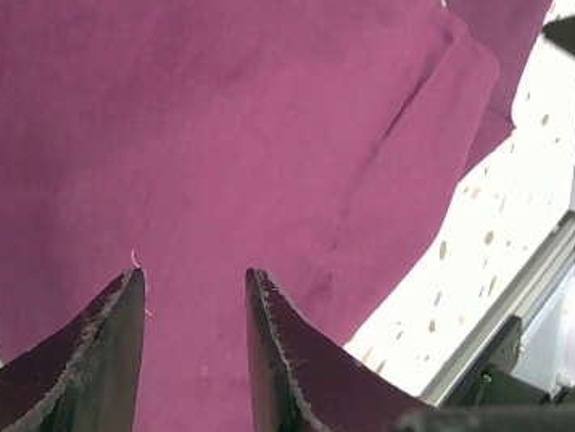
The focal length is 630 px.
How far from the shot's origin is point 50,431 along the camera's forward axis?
0.065 m

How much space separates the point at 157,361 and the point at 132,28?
0.397 ft

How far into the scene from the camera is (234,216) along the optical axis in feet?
0.806

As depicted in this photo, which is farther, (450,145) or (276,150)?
(450,145)

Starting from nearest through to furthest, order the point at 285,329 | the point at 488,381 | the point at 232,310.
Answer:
the point at 285,329
the point at 232,310
the point at 488,381

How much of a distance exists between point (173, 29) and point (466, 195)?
14.98 inches

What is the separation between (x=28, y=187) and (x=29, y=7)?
55 mm

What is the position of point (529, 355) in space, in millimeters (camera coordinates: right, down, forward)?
(295, 170, 812)

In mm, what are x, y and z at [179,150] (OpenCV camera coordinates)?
(-37, -22, 212)

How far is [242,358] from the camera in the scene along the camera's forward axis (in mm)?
273

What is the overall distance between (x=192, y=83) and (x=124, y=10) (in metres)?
0.033

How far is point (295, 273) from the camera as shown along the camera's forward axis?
30.0 centimetres

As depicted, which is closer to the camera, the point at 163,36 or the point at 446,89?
the point at 163,36

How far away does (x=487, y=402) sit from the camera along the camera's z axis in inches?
25.54

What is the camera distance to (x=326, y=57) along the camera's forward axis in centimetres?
25.3

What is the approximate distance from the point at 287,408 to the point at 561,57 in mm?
637

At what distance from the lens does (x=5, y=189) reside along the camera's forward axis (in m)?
0.182

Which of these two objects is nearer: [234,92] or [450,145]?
[234,92]

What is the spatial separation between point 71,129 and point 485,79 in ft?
0.841

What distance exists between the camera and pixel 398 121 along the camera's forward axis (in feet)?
1.047

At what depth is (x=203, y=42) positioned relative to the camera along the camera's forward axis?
0.694 feet

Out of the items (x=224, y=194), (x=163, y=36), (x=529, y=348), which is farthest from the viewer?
(x=529, y=348)

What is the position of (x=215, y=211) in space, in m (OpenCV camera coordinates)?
(-0.028, -0.002, 0.236)
